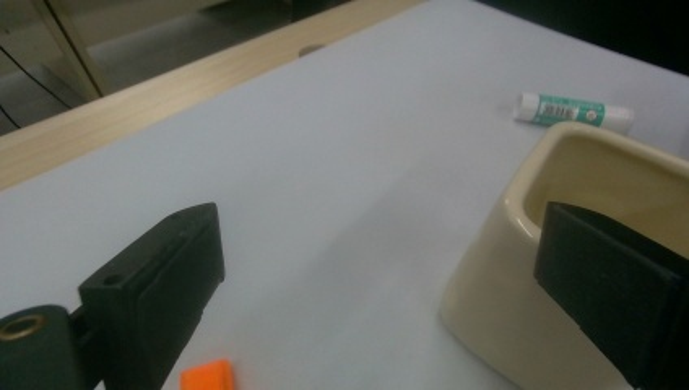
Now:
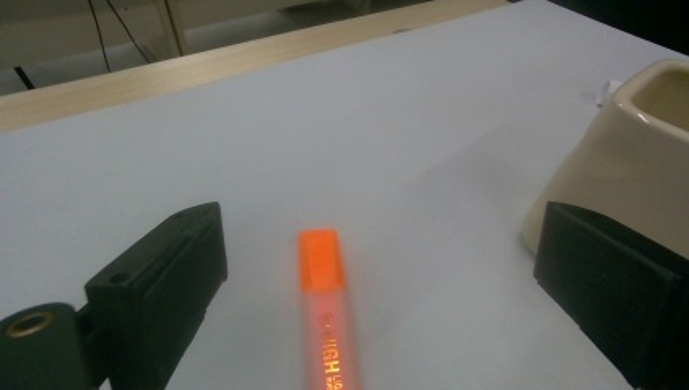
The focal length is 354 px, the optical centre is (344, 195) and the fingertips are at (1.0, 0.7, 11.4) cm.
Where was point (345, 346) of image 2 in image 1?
out of view
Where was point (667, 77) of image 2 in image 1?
[564, 142]
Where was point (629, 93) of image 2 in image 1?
[520, 191]
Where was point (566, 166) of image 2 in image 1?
[468, 262]
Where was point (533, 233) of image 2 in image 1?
[450, 319]
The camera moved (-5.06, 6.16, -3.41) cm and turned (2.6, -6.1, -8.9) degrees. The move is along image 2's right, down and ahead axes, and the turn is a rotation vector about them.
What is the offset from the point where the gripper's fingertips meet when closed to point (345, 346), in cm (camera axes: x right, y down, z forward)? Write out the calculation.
Same point in image 1: out of view, so can't triangulate
Depth ≈ 17.2 cm
Right of the camera = (x - centre x) * depth / focal length = (345 - 344) * 17.2 / 354 = 0.0 cm
Down from the camera = (y - centre y) * depth / focal length = (346 - 195) * 17.2 / 354 = 7.3 cm
Offset = (right, down, depth) - fingertips = (0.0, 7.3, 17.2) - (1.0, 0.7, 11.4) = (-1.0, 6.6, 5.8) cm
Would the fingertips close on that exact spot? no
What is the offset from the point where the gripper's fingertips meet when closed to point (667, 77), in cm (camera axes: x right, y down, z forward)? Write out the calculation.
Same point in image 1: (564, 142)
Lens distortion: small
Corrected for the turn = (564, 142) rotated by (-2.6, 6.1, 8.9) degrees = (624, 195)
Disparity in y = 195 - 77 = 118 px
Pixels from centre = 195 - 195 = 0 px
Depth = (focal length * move down - pixels from centre * move ahead) / disparity = (354 * 6.16 - 0 * (-3.41)) / 118 = (2180.64 - 0) / 118 = 2180.64 / 118 = 18.5 cm
Right of the camera = (x - centre x) * depth / focal length = (667 - 344) * 18.5 / 354 = 16.9 cm
Down from the camera = (y - centre y) * depth / focal length = (77 - 195) * 18.5 / 354 = -6.2 cm
Offset = (right, down, depth) - fingertips = (16.9, -6.2, 18.5) - (1.0, 0.7, 11.4) = (15.9, -6.9, 7.1) cm
Would the fingertips close on that exact spot? no
